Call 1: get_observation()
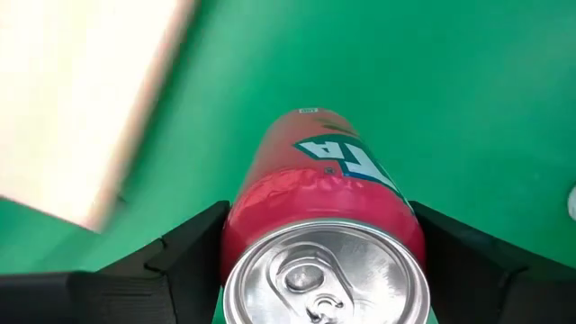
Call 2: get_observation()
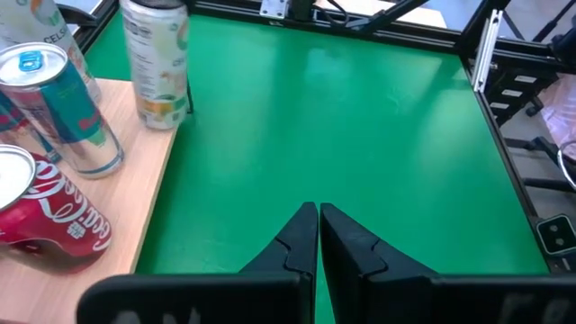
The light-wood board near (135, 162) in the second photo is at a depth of thirty-four centimetres.
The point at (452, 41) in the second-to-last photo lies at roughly twenty-five centimetres from the camera.
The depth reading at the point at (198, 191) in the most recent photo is thirty-eight centimetres.
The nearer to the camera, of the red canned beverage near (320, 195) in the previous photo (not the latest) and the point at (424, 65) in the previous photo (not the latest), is the red canned beverage near (320, 195) in the previous photo (not the latest).
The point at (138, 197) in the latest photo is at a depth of thirty-one centimetres.
